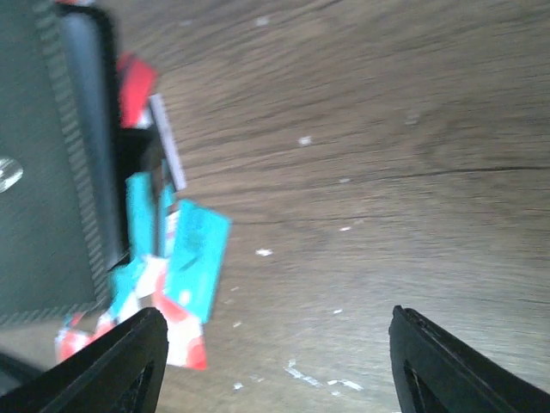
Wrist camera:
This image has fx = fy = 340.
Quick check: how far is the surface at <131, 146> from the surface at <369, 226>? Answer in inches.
Approx. 5.0 inches

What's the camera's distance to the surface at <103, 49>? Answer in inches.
Approx. 4.4 inches

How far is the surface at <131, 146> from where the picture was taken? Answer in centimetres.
Approx. 13.5 centimetres

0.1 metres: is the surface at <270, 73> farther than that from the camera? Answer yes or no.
Yes

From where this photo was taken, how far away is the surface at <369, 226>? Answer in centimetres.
Approx. 18.5 centimetres

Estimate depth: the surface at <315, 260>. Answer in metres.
Approx. 0.205 metres

